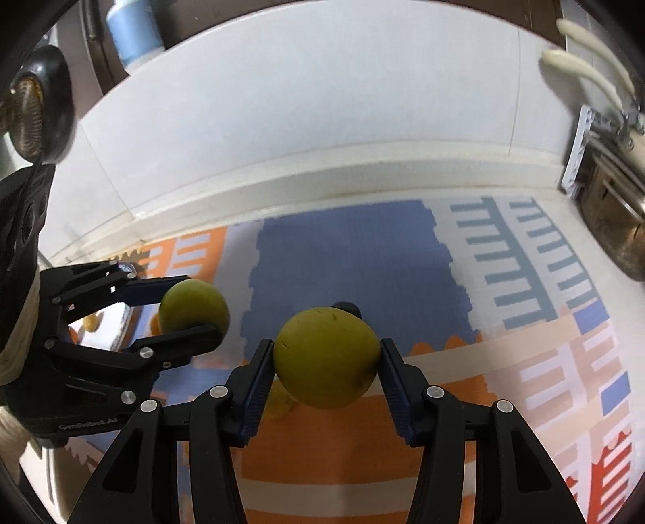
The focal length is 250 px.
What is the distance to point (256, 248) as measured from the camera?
0.856 ft

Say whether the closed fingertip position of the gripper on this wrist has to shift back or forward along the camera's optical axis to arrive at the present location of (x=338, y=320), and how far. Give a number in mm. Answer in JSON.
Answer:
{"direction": "back", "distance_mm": 30}

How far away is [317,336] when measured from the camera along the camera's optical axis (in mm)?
95

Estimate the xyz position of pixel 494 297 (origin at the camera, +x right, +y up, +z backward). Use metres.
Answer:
(0.145, -0.017, -0.178)

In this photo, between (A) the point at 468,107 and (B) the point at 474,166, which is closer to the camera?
(A) the point at 468,107

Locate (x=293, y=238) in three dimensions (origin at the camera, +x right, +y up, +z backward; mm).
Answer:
(-34, 41, -259)

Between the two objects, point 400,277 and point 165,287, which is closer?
point 165,287

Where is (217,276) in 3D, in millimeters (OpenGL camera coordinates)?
(-116, 1, -247)

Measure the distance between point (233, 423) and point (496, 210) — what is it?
31.7cm

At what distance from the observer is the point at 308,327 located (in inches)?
3.89

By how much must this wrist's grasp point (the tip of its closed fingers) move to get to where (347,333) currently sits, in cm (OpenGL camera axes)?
(0.7, 1.5, 3.4)

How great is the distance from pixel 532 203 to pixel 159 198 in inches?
20.57

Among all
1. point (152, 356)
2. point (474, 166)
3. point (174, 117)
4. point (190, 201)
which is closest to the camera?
point (152, 356)

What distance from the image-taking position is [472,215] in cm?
24.1

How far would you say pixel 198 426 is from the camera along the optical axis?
2.22 inches

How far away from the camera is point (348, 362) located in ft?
0.294

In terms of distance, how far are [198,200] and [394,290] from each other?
0.879 ft

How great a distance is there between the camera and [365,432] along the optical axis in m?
0.137

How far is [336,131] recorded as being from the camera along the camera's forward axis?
24.5 cm

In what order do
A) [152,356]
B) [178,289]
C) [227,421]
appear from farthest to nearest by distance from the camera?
[178,289], [152,356], [227,421]

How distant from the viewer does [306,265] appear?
0.235 m

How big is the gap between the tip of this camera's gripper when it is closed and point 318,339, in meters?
0.037

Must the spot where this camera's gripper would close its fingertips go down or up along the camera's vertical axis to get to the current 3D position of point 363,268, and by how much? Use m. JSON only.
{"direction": "up", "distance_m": 0.045}

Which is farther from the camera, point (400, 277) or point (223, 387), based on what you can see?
point (400, 277)

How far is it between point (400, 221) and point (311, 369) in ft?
0.668

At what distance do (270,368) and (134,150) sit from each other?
33.6 centimetres

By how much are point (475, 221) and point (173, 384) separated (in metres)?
0.344
